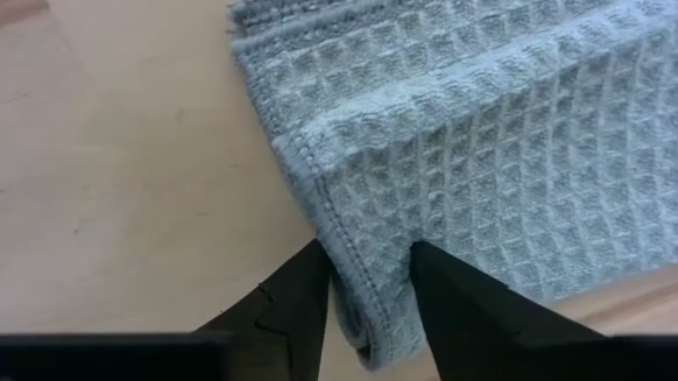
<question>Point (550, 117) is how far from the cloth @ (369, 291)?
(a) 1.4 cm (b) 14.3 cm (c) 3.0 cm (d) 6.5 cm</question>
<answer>d</answer>
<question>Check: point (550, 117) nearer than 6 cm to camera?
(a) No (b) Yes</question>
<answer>a</answer>
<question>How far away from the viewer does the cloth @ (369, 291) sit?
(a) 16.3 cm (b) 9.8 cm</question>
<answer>b</answer>
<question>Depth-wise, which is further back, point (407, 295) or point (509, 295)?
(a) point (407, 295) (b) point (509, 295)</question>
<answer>a</answer>
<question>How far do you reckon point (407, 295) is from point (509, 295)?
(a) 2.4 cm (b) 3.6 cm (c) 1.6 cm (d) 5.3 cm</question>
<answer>b</answer>
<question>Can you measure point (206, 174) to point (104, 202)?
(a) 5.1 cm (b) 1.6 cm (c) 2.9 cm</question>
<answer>c</answer>
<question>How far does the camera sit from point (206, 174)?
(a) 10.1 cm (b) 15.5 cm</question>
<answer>a</answer>
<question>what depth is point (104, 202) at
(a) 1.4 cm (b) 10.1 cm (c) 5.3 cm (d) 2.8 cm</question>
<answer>b</answer>
